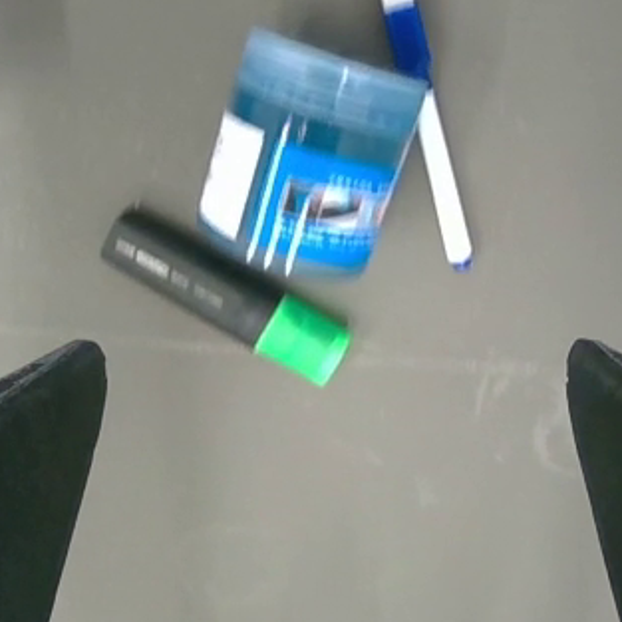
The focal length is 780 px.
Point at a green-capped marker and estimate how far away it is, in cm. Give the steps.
Position in the image: (161, 253)
Edges: (116, 225), (338, 361)
Apparent size = sqrt((338 - 116)^2 + (361 - 225)^2) = 260 px
Physical size: about 10.4 cm
Distance from the camera = focal length * physical size / apparent size = 780 * 10.4 / 260 = 31.2 cm
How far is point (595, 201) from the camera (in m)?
0.312
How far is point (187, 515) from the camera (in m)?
0.361
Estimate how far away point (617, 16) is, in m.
0.292
